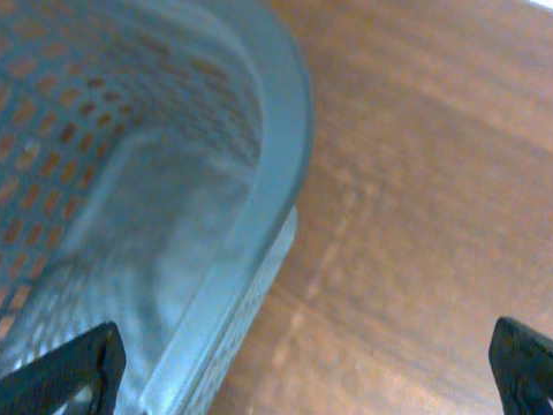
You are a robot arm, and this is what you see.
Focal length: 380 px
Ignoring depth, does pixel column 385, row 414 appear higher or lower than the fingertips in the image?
Lower.
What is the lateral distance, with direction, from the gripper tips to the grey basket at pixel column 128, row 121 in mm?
Left 211 mm.
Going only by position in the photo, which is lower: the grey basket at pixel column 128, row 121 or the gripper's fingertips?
The gripper's fingertips.
